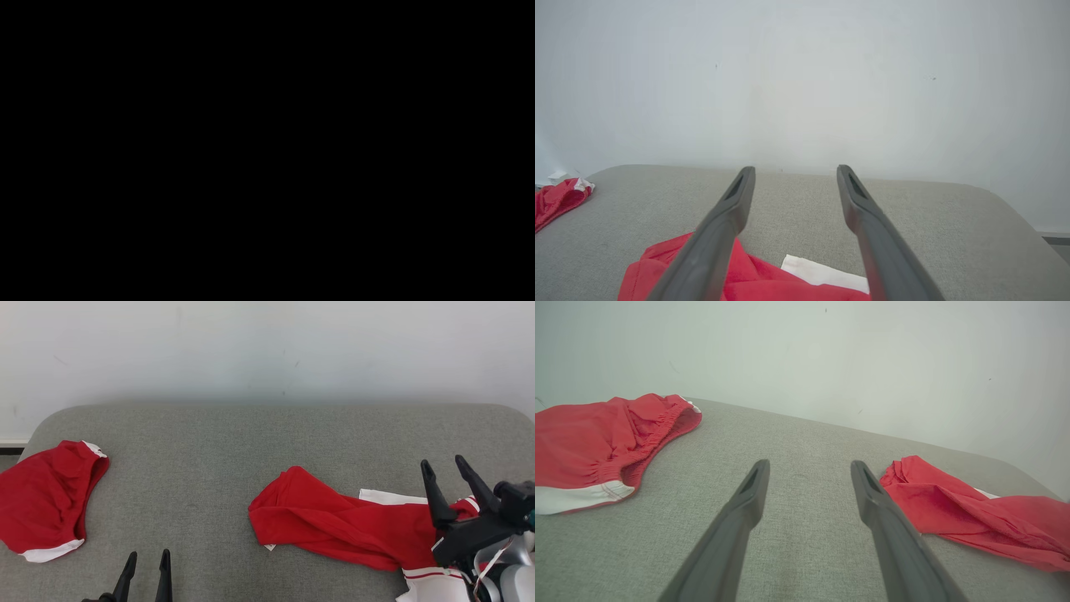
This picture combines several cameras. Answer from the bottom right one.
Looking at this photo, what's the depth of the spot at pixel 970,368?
Somewhere near 615 millimeters.
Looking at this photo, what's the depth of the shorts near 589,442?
Somewhere near 228 millimeters.
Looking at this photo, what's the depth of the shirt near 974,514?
Somewhere near 248 millimeters.
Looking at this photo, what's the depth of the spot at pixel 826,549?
Somewhere near 209 millimeters.
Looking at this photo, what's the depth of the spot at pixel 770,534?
Somewhere near 209 millimeters.
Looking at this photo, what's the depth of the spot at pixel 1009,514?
Somewhere near 260 millimeters.
